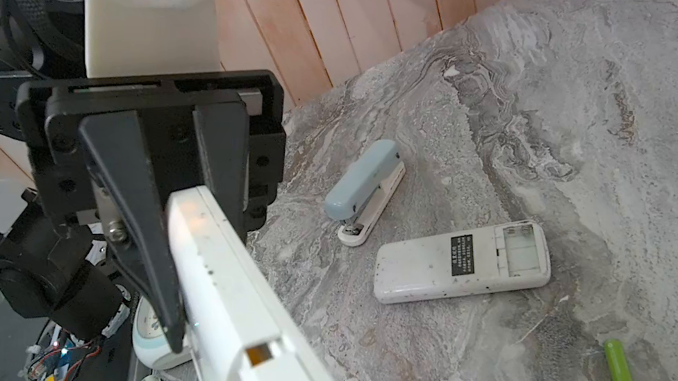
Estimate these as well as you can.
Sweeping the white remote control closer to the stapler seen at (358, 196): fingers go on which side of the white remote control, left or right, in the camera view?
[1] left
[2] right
[2] right
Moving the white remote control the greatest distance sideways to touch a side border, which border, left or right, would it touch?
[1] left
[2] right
[1] left
